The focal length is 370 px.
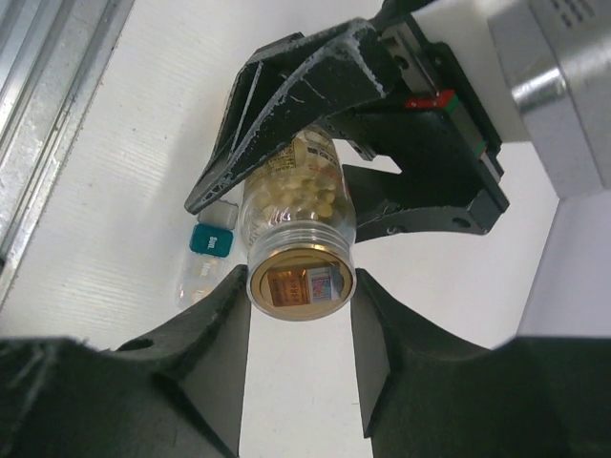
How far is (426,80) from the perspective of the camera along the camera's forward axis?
124mm

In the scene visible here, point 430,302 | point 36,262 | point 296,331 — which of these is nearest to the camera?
point 36,262

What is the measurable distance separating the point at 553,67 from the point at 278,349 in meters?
0.417

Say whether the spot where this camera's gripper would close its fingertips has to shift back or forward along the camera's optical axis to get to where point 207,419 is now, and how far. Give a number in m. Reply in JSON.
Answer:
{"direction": "back", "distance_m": 0.071}

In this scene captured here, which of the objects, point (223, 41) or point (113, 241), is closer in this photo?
point (113, 241)

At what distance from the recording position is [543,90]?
7.3 centimetres

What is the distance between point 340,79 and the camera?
115mm

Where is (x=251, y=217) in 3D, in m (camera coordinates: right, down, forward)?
(-0.021, -0.006, 0.144)

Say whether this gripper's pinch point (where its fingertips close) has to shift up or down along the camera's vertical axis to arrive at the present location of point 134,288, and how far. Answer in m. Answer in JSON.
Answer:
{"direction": "down", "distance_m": 0.039}

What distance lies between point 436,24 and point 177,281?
0.342 metres

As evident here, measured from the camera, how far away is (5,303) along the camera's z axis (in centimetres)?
32.2

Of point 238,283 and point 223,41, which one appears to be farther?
point 223,41

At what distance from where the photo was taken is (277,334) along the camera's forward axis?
17.31 inches

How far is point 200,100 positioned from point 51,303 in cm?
23.9

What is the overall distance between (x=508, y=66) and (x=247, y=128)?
0.111 m

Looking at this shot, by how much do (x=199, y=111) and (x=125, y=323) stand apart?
0.225m

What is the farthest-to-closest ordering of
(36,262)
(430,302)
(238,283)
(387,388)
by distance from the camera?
(430,302), (36,262), (238,283), (387,388)

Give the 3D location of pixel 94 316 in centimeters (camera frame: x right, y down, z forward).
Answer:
(-20.3, 8.1, 35.3)

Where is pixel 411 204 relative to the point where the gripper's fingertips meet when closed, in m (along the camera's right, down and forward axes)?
(0.047, -0.029, 0.013)

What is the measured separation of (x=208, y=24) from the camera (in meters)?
0.372

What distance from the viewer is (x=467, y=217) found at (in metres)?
0.146

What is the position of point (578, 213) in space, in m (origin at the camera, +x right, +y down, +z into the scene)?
(0.490, -0.033, 0.664)

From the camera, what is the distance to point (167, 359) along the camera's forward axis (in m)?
0.061

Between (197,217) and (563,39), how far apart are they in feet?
1.162

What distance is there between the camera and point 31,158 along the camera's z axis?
32.1 centimetres

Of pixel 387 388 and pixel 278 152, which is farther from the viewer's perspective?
pixel 278 152

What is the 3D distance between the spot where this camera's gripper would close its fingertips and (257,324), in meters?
0.298
